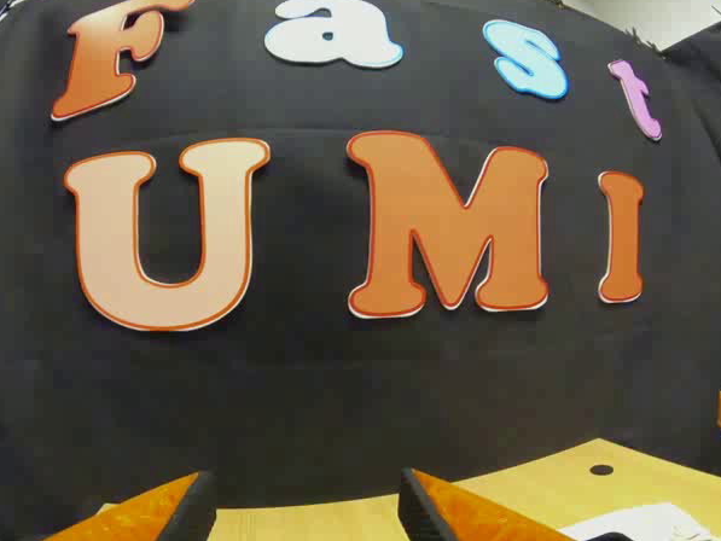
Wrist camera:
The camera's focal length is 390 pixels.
Input: Is the point at (140, 115) at less than 200 mm from the camera?
Output: No
Input: Is the wooden table seen at (318, 536) less than 300 mm from the camera?
Output: No
Input: Camera-wise, the point at (117, 513) or the point at (73, 170), which is closer?
Output: The point at (117, 513)
Input: How long would a straight line from the point at (117, 513) to the wooden table seen at (318, 536) be?
Output: ~596 mm
Input: closer one? the point at (168, 296) / the point at (439, 127)
Output: The point at (168, 296)
